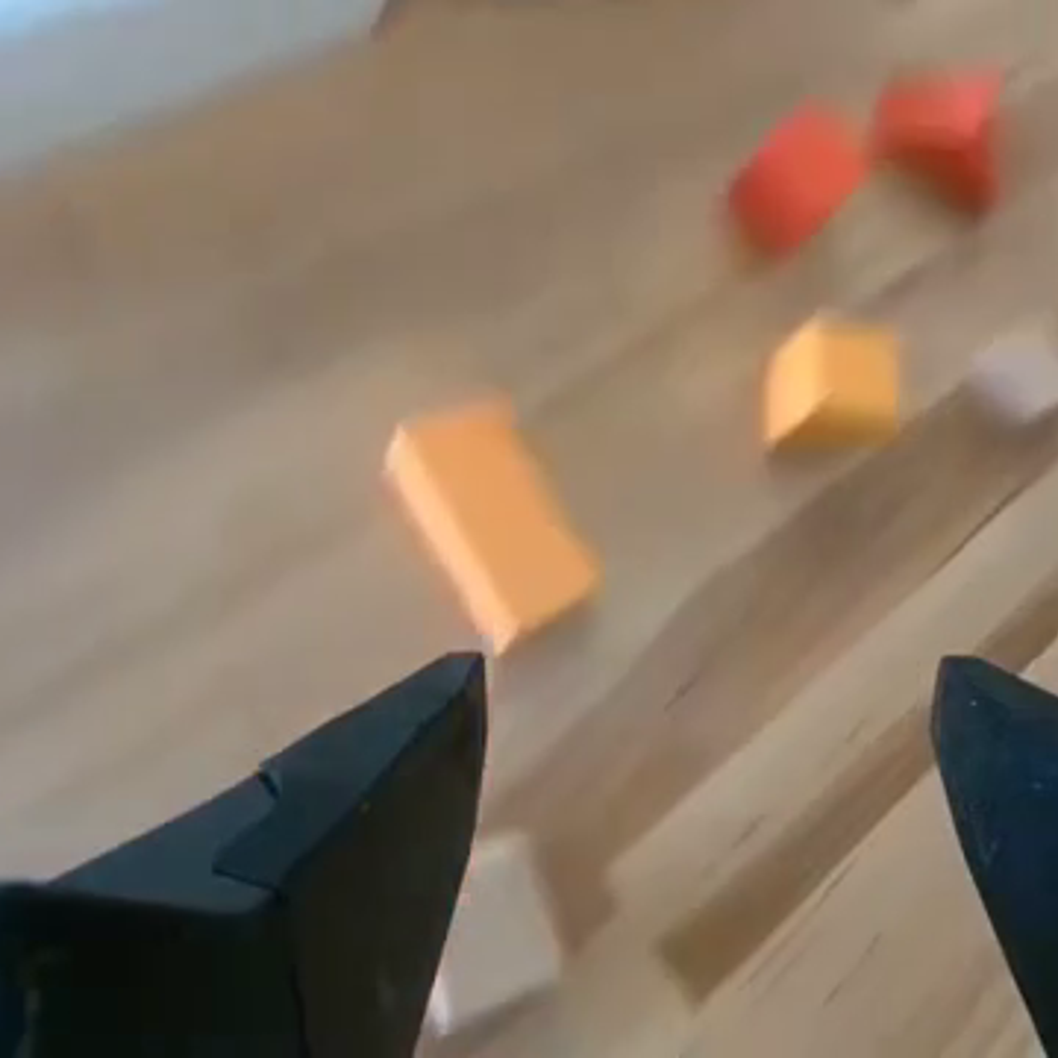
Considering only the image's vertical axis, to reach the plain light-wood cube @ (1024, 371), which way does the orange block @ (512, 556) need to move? Up
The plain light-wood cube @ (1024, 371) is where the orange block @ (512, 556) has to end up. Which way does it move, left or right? Right
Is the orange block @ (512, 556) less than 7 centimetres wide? Yep
